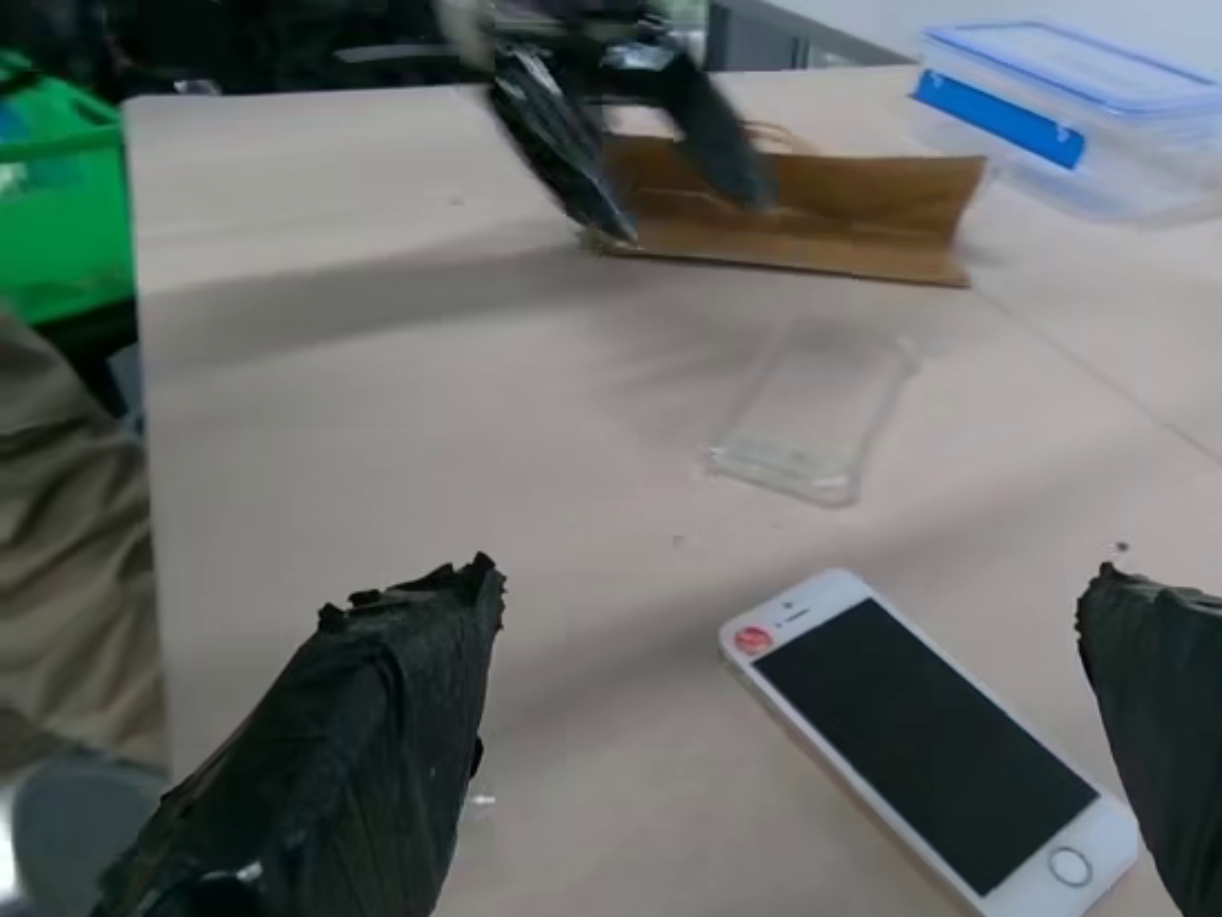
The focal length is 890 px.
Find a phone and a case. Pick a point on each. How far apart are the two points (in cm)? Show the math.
Phone: at (922, 746), depth ≈ 23.6 cm
Case: at (815, 407), depth ≈ 34.8 cm
Difference across the image ≈ 10.8 cm
Depth difference = 34.8 − 23.6 = 11.2 cm
Distance = √(difference across the image² + depth difference²) = √(10.8² + 11.2²) = 15.6 cm
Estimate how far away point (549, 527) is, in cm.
29.5
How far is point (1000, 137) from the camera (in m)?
0.54
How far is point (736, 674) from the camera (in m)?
0.25
